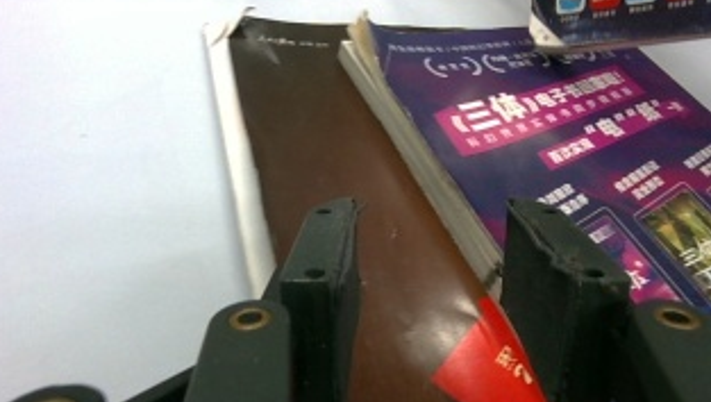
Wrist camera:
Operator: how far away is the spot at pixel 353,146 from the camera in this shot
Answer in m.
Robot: roughly 0.194 meters
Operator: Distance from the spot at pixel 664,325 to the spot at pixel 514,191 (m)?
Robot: roughly 0.122 meters
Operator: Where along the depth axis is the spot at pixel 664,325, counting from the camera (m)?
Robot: roughly 0.064 meters
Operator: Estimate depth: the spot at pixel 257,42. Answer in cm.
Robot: roughly 22.6 centimeters
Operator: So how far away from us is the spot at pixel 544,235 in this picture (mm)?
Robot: roughly 86 millimeters
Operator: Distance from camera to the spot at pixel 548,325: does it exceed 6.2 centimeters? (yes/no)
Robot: yes
